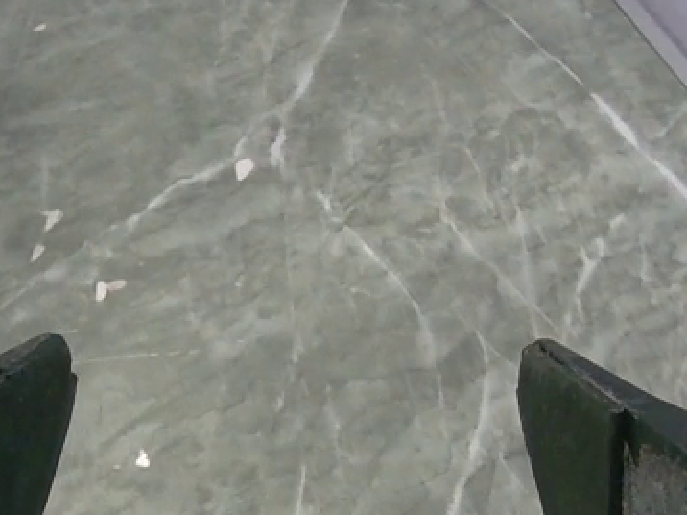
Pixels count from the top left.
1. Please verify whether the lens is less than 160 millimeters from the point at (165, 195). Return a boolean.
False
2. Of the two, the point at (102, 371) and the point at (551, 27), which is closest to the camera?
The point at (102, 371).
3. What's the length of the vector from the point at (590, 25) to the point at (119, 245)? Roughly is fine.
237 millimeters.
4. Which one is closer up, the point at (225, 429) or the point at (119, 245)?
The point at (225, 429).
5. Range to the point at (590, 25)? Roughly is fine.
357 millimeters.
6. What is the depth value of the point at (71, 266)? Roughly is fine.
280 millimeters.
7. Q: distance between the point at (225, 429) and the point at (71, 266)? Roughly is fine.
89 millimeters.
